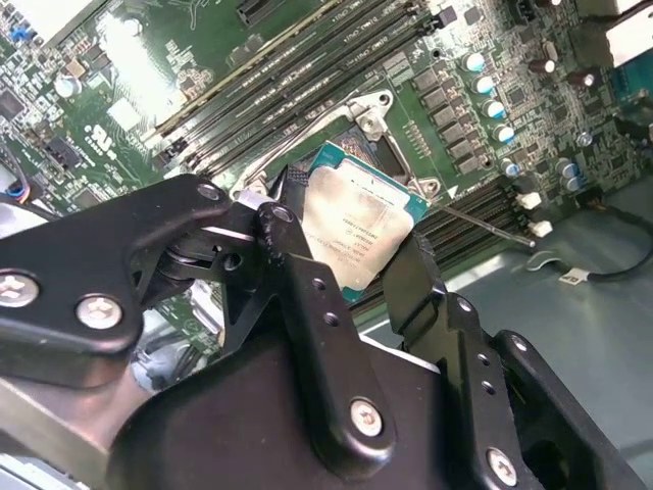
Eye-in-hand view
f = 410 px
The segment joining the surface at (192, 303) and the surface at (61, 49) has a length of 15.7 centimeters.
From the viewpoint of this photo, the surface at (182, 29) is 19.0 centimeters away.
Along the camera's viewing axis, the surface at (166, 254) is 9.9 centimeters out.
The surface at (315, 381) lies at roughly 6.6 centimeters from the camera.
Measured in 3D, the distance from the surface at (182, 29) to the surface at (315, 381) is 18.7 centimeters.
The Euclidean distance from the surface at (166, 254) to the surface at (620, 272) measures 20.6 centimeters.
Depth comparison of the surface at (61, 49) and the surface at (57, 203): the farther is the surface at (57, 203).
